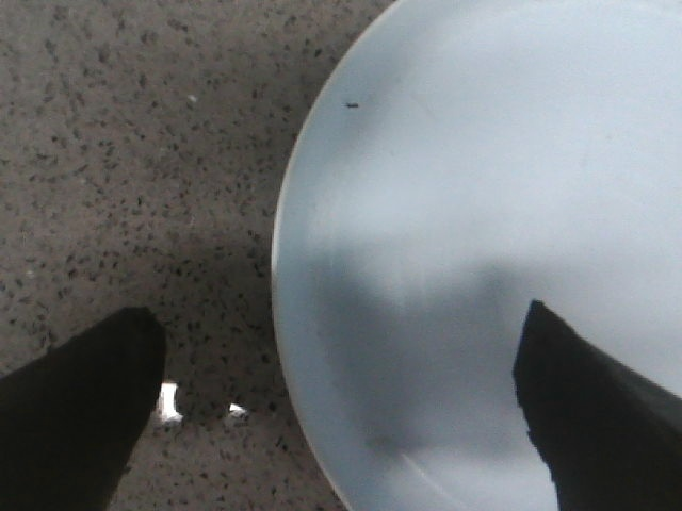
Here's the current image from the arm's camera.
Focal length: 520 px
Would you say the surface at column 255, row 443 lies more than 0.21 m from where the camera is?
No
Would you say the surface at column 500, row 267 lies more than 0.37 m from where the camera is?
No
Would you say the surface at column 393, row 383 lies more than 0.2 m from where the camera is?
No
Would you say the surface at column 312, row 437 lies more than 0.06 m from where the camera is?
Yes
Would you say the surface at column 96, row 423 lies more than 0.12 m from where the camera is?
No
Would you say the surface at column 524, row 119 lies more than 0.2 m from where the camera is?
No
